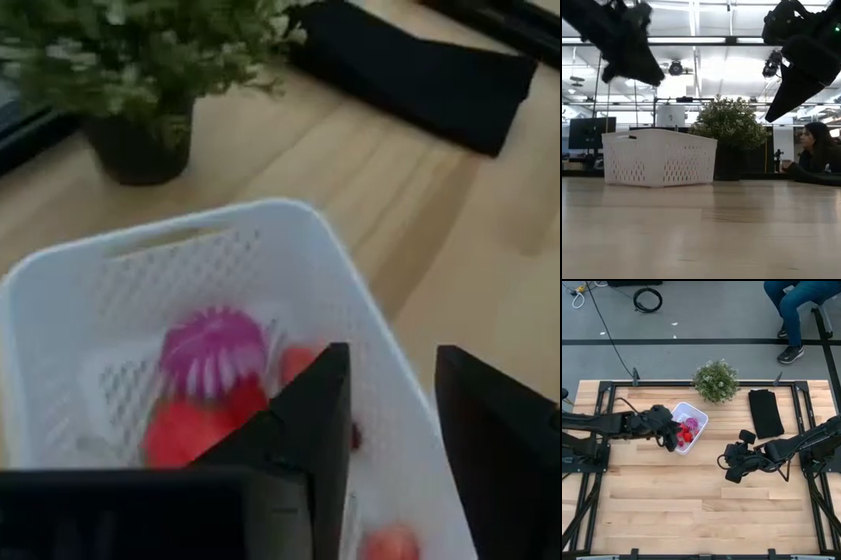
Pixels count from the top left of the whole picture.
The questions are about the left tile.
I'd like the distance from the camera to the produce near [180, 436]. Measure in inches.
9

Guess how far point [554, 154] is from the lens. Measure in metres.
0.43

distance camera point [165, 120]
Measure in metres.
0.27

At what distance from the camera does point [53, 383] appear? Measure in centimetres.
24

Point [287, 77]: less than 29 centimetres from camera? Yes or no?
no

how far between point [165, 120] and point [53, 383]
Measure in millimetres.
137

